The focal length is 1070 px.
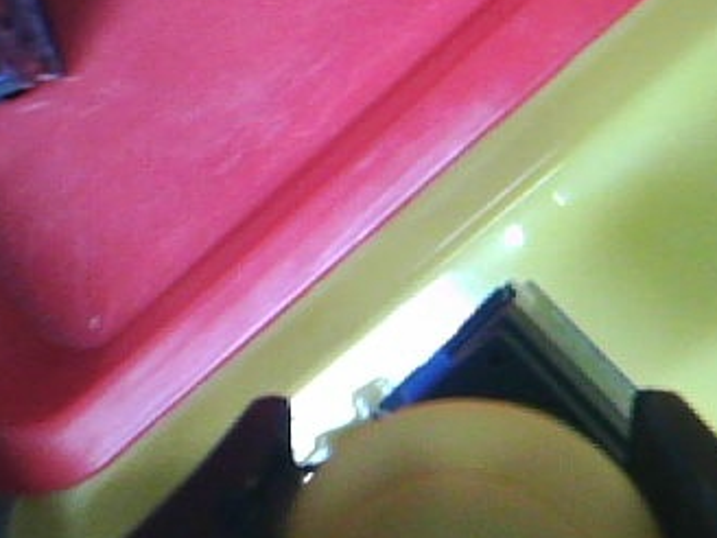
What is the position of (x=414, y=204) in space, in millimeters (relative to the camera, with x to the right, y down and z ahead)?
(11, -12, 203)

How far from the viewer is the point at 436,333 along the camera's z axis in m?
0.24

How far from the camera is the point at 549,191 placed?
22.4 centimetres

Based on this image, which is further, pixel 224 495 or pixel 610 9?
pixel 610 9

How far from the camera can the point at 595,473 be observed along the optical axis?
0.10 meters

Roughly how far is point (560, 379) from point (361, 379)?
0.12 meters

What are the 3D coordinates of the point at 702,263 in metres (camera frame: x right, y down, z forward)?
(0.071, -0.001, 0.217)

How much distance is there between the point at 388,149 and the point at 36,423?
0.302 ft

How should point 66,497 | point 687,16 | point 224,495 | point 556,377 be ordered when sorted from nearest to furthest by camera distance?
point 224,495, point 556,377, point 687,16, point 66,497

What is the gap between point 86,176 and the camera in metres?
0.25

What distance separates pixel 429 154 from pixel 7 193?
11.1 cm

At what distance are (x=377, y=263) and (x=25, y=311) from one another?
3.39 inches

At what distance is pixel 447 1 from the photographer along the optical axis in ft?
0.73

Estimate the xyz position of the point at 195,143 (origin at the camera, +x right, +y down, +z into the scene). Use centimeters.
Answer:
(-3.6, -2.8, 24.4)

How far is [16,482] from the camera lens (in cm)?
22.9

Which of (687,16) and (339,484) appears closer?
(339,484)

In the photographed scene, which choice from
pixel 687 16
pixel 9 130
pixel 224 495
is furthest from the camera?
pixel 9 130

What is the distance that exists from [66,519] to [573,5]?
0.14m

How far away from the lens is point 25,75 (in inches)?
9.32

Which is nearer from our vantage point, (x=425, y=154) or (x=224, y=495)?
(x=224, y=495)

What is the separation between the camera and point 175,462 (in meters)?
0.24

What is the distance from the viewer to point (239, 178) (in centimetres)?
24.2
